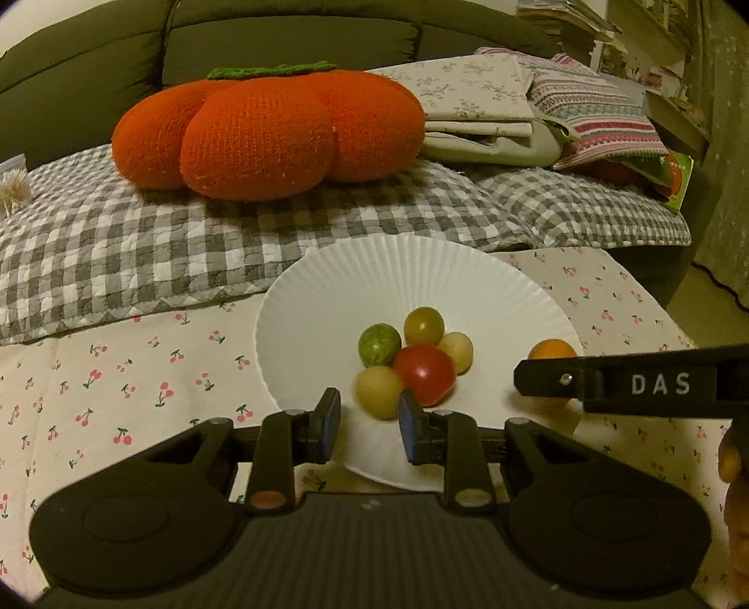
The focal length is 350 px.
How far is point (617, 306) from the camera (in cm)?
30.1
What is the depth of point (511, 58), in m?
0.466
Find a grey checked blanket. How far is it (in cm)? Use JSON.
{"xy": [97, 250], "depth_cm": 22.6}
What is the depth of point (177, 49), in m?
0.505
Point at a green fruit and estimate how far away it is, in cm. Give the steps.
Position in the image: (378, 341)
Edges: (358, 346), (401, 343)
Apparent size = √((401 − 358)² + (346 − 343)²) = 43 px
Real size ≈ 2.6 cm
Depth = focal length × real size ÷ apparent size = 350 × 2.6 ÷ 43 = 21.2 cm
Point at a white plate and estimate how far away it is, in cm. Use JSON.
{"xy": [355, 284], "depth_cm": 25.9}
